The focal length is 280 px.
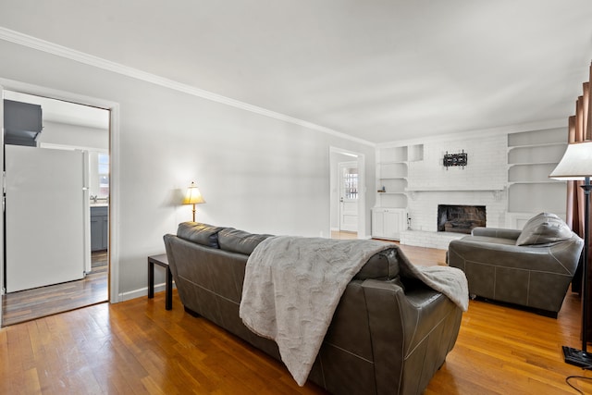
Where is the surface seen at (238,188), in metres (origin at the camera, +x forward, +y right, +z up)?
(4.20, -0.85, 0.14)

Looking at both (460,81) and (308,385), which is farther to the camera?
(460,81)

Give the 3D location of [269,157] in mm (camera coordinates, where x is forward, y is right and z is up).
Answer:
(4691, -434, 655)

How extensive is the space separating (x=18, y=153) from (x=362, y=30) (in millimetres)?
3916

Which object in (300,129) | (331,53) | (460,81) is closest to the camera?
(331,53)

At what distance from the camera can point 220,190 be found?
397 cm

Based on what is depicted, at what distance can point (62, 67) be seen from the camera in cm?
266

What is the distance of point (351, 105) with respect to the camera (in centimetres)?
434

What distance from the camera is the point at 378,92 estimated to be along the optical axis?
12.5ft

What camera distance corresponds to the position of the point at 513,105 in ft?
14.2

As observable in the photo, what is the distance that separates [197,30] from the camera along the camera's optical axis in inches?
93.0

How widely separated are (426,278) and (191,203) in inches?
110

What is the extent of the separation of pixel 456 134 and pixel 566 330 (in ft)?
15.4

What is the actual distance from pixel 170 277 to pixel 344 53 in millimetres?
2748

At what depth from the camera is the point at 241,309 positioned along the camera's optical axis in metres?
1.72

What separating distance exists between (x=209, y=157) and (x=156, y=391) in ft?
9.06

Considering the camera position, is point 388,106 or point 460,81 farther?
point 388,106

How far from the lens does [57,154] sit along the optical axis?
353 cm

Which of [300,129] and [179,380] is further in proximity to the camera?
[300,129]

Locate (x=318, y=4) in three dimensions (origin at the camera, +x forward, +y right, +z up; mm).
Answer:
(2025, 161, 1375)

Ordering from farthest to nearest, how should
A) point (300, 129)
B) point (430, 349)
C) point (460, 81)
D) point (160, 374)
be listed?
point (300, 129)
point (460, 81)
point (160, 374)
point (430, 349)

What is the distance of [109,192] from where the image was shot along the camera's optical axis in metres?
2.98

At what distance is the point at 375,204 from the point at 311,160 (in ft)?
9.39
